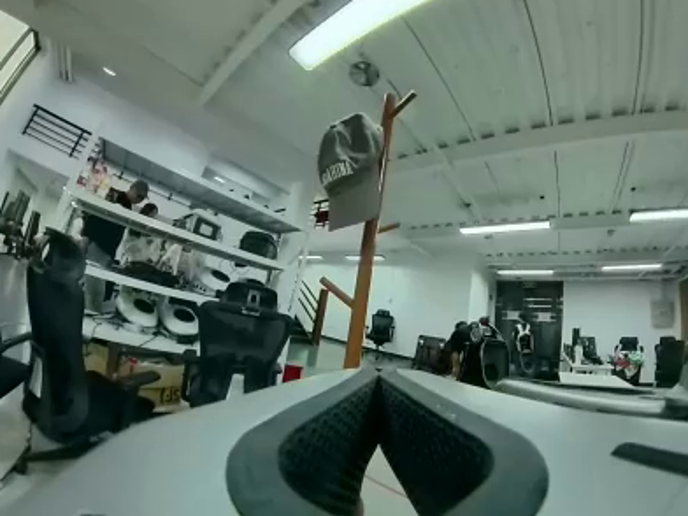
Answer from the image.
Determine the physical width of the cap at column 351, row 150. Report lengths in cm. Close to 11.2 centimeters.
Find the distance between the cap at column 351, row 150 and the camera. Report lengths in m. Around 0.494 meters.
